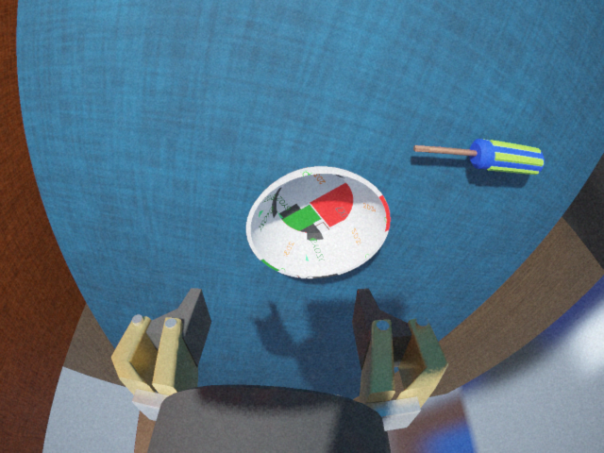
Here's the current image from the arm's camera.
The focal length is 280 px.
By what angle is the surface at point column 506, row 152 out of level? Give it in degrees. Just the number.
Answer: 52
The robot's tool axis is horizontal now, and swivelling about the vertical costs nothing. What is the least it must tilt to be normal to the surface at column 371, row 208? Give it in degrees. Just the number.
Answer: 29
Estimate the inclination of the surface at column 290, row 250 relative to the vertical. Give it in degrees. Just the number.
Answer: 29
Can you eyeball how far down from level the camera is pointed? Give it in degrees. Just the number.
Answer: 48
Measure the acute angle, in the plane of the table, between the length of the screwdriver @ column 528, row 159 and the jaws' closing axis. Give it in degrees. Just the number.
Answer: 1
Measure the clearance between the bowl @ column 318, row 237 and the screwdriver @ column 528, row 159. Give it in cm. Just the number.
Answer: 4
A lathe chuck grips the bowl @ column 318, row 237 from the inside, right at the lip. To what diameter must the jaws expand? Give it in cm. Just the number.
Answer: 8
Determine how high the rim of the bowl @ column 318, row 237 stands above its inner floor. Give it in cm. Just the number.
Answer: 3
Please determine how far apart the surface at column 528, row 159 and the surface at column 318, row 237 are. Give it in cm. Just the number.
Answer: 17
